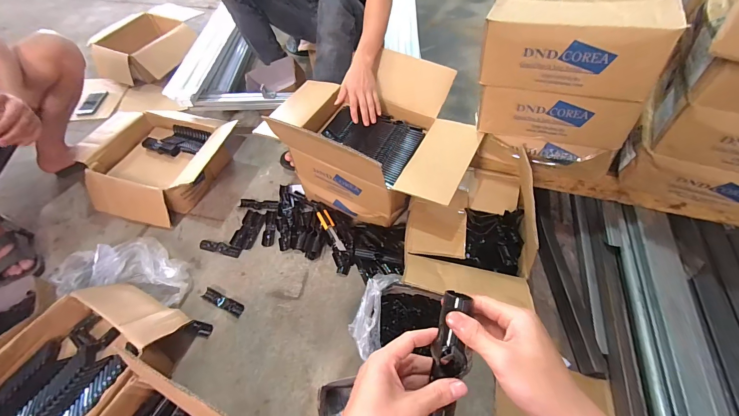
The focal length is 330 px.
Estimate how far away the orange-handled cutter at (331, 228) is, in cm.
97.7
